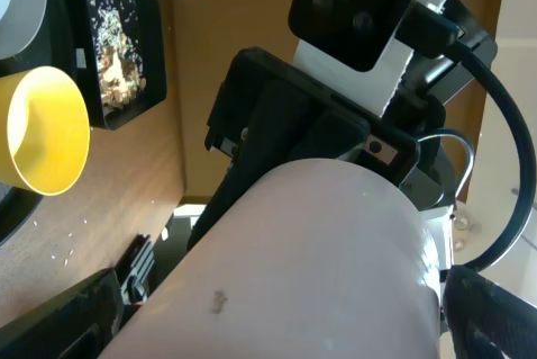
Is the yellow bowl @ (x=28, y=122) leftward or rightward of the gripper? Left
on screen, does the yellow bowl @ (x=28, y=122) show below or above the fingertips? Above
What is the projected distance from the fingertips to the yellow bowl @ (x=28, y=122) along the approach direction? 27.6 cm
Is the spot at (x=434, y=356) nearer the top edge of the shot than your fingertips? No
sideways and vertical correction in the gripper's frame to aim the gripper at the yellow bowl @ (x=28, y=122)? 26.3 cm to the left; 5.8 cm down
